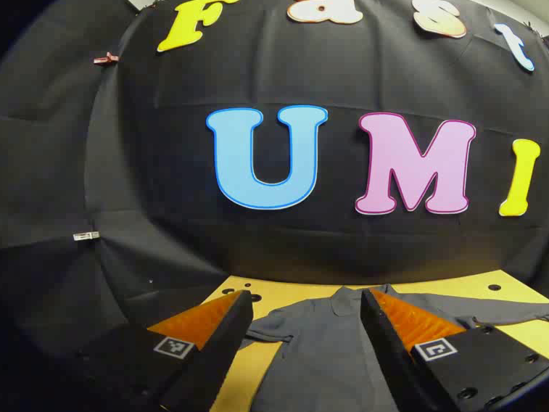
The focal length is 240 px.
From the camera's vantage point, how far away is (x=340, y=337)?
1.560 feet

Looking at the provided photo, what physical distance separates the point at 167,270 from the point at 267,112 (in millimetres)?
709

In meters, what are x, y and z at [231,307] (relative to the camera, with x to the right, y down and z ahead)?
(-0.028, 0.071, 0.131)

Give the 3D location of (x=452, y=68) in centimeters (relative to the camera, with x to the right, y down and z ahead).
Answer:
(50.6, -45.6, 41.2)

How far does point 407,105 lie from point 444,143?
0.161 metres

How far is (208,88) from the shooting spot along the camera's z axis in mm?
585

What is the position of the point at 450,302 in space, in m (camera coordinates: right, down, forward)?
(0.516, 0.358, 0.503)

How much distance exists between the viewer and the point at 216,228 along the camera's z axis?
72.1 centimetres

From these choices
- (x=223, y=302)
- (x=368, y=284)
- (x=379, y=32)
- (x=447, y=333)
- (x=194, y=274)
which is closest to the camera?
(x=447, y=333)

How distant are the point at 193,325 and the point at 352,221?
575mm

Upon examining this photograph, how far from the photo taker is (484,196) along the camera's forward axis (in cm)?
49.1

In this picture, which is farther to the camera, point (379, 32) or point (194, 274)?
point (194, 274)

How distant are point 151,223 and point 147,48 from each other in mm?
742

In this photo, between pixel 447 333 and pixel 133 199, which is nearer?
pixel 447 333

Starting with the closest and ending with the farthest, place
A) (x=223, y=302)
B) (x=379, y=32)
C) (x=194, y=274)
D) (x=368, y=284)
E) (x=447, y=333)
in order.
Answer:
(x=447, y=333)
(x=223, y=302)
(x=379, y=32)
(x=368, y=284)
(x=194, y=274)

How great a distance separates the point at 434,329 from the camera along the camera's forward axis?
77 mm

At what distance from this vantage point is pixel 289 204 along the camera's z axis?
628 millimetres

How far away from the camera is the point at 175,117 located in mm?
625

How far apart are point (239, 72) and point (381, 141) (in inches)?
17.99

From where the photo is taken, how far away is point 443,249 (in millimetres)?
574

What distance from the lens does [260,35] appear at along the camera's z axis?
51.2cm

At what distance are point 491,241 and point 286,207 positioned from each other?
71.7 centimetres
